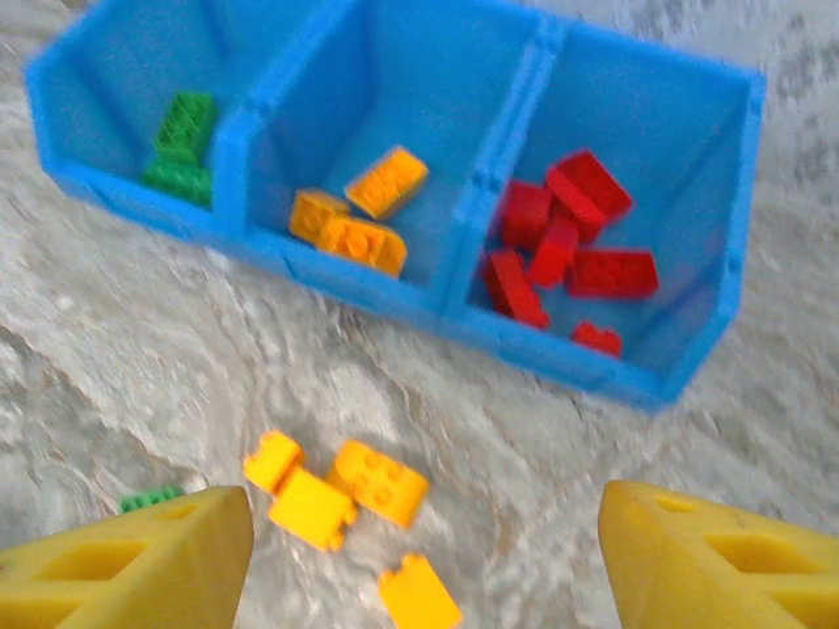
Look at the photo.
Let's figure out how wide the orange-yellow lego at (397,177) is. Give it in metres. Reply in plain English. The width across the orange-yellow lego at (397,177) works out to 0.039 m.
